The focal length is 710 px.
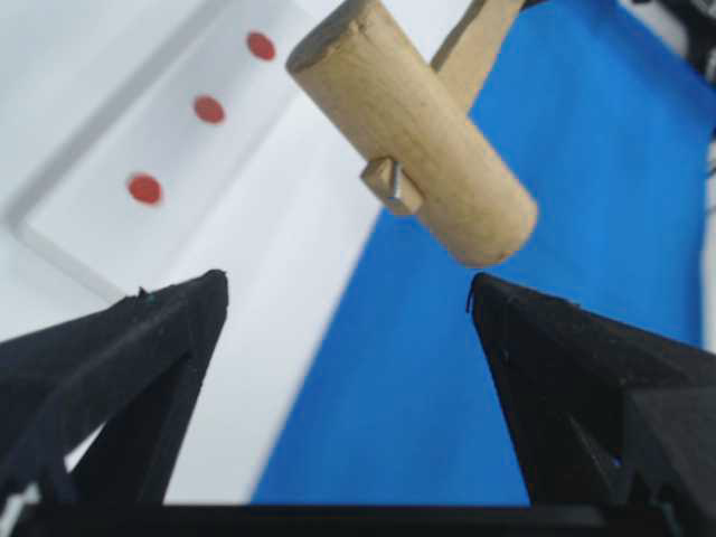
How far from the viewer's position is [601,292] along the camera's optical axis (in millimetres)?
541

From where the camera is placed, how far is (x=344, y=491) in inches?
14.12

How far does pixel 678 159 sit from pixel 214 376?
0.54 m

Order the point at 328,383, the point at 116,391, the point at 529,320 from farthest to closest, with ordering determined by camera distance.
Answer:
the point at 328,383 > the point at 529,320 > the point at 116,391

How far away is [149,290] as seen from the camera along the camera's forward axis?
0.33 meters

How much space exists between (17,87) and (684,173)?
0.59 metres

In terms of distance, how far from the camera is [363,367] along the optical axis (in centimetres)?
39.7

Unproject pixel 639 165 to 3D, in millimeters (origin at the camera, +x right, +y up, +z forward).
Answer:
(269, 91, 650)

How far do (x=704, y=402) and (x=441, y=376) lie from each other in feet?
1.11

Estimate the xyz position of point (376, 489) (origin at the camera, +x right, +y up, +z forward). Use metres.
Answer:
(0.016, -0.117, 0.368)

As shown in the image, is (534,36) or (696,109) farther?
(696,109)

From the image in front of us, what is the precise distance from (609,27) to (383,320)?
484 mm

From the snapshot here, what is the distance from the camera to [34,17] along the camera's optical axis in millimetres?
377

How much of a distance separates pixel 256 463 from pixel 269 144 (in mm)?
188

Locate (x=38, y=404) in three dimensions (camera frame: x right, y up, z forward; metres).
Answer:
(-0.039, -0.018, 0.091)

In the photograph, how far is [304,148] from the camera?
17.38 inches

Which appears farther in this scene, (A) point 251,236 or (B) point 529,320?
(A) point 251,236

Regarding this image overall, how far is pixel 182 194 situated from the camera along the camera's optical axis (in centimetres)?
35.7

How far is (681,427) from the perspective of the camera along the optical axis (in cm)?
8.8

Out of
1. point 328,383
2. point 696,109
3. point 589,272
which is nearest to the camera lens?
point 328,383

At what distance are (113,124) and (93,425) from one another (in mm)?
305

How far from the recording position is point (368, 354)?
40.3 cm

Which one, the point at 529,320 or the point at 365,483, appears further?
the point at 365,483
